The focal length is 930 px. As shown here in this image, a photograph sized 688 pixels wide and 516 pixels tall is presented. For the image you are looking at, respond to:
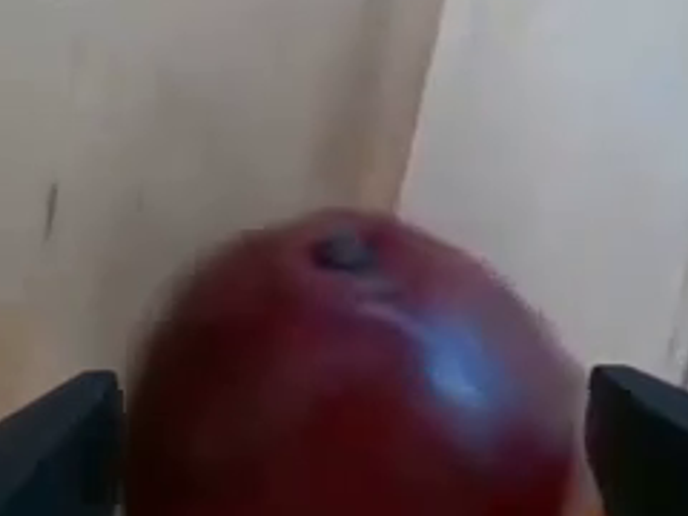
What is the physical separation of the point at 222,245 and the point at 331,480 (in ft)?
0.139

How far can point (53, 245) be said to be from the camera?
118 millimetres

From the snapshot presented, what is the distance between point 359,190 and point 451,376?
0.037 metres

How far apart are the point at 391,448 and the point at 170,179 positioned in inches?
1.97

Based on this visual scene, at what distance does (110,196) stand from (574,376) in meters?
0.062

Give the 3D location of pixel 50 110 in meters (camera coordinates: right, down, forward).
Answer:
(-0.038, -0.019, 0.116)

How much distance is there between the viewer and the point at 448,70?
116 millimetres

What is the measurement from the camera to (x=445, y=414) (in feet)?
0.281

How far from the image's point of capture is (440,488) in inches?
3.36

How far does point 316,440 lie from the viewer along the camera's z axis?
84 mm

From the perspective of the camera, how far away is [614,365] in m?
0.119

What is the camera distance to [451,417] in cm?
8.6

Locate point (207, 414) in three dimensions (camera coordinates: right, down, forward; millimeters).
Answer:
(-13, 15, 87)

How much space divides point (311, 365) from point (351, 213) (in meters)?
0.035

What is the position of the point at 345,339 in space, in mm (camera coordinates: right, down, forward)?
(0, 7, 85)

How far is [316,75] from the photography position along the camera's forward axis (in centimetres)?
11.6

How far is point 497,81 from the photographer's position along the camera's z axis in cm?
11.6
